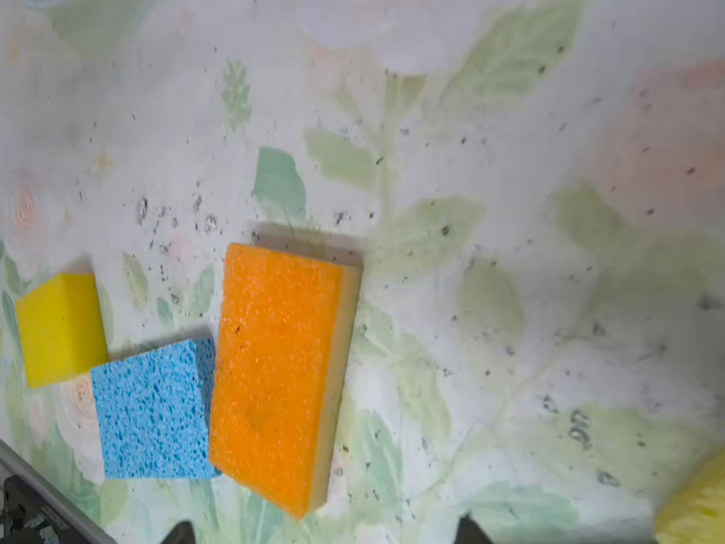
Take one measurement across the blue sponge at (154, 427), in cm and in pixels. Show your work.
Actual span ≈ 7.8 cm
Edges: (152, 351), (156, 478)
Span in pixels = sqrt((156 - 152)^2 + (478 - 351)^2) = 127 px
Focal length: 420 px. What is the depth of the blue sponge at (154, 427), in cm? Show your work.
Distance from the camera = focal length * actual span / span in pixels = 420 * 7.8 / 127 = 25.8 cm
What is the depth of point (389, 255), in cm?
18.7
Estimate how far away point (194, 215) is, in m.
0.259
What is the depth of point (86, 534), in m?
0.349
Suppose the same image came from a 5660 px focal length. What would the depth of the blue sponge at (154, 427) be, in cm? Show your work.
Distance from the camera = focal length * actual span / span in pixels = 5660 * 7.8 / 127 = 347.6 cm
